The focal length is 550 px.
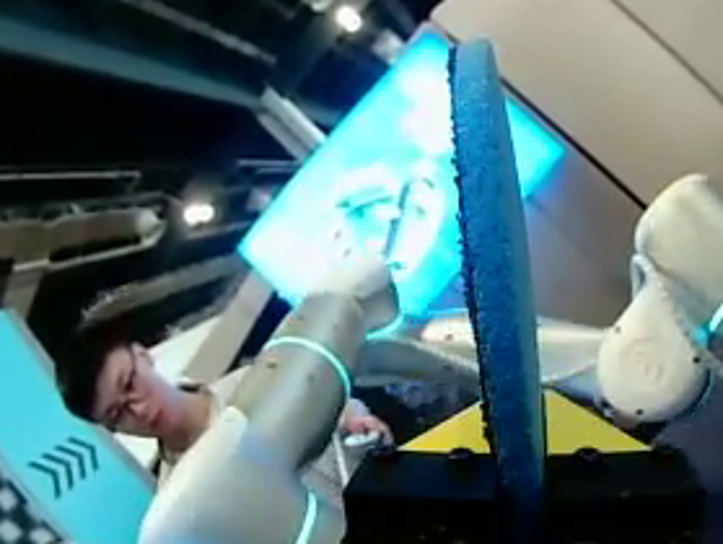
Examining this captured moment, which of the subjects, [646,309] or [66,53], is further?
[66,53]

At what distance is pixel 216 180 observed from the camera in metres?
7.095

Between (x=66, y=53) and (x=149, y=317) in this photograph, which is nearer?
(x=66, y=53)

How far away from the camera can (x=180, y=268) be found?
25.284ft

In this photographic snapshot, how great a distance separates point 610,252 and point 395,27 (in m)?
5.886

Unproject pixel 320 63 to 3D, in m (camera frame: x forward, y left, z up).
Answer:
(6.763, 0.636, 2.647)

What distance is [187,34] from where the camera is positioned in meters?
5.740

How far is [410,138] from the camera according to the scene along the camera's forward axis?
1796 millimetres

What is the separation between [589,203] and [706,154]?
55.1 cm

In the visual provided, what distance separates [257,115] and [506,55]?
5.300 metres

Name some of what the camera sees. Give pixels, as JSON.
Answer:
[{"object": "insole", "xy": [485, 338]}]

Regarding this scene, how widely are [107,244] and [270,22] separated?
3.432 metres

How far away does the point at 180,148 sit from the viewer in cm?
656.8

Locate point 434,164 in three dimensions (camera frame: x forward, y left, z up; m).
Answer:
(1.793, -0.239, 0.359)

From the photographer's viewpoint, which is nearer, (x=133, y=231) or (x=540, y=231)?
(x=540, y=231)

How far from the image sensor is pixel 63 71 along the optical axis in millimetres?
4275

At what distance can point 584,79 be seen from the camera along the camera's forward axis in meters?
1.810

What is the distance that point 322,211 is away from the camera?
1.886m
